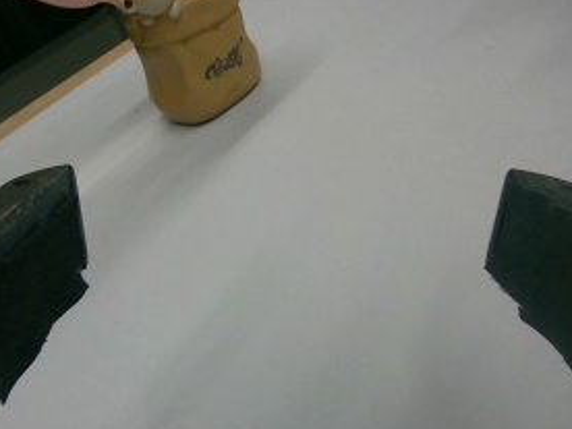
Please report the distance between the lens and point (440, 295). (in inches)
I'd say 6.9 in.
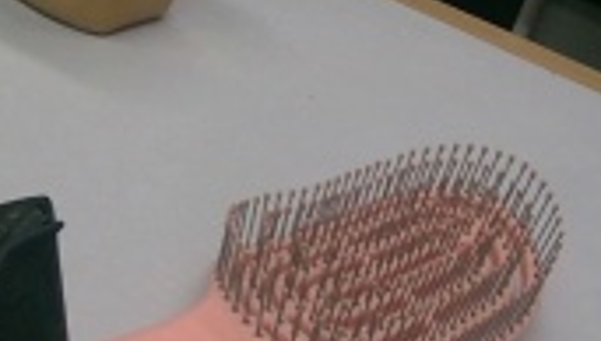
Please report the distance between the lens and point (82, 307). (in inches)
I'd say 8.2 in.
